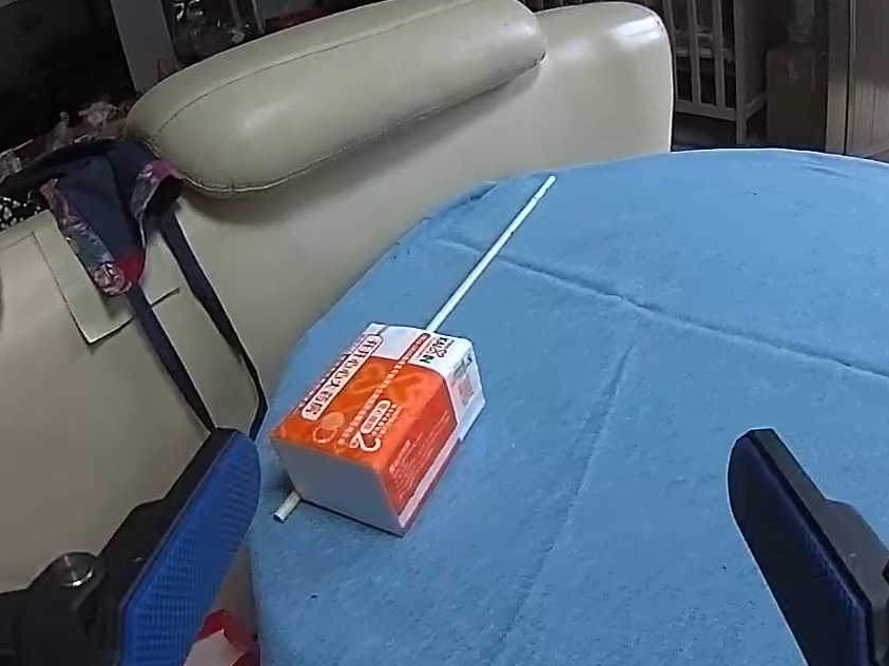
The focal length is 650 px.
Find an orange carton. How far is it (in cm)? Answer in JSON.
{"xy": [364, 448], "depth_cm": 37.3}
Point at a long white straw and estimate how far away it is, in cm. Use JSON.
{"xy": [534, 200], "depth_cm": 79.8}
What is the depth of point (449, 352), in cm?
44.7
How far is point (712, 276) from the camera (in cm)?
60.3
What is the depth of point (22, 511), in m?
0.481
